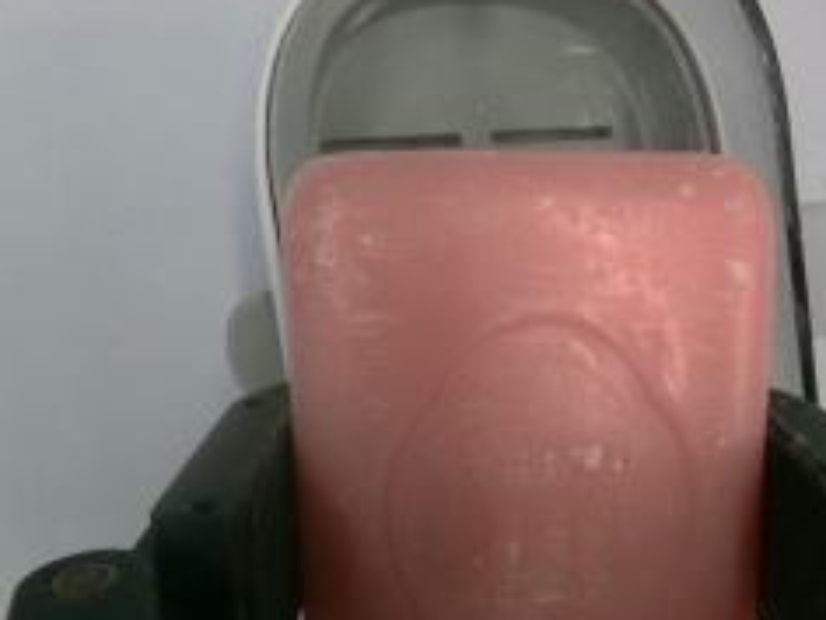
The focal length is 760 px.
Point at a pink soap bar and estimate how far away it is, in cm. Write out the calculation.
Location: (526, 288)
Edges: (299, 485), (757, 485)
Apparent size = 757 - 299 = 458 px
Actual size ≈ 5.1 cm
Depth = focal length · actual size / apparent size = 760 · 5.1 / 458 = 8.5 cm
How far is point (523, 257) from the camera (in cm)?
7.8
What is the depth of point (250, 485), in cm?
7.3
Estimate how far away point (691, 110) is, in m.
0.17
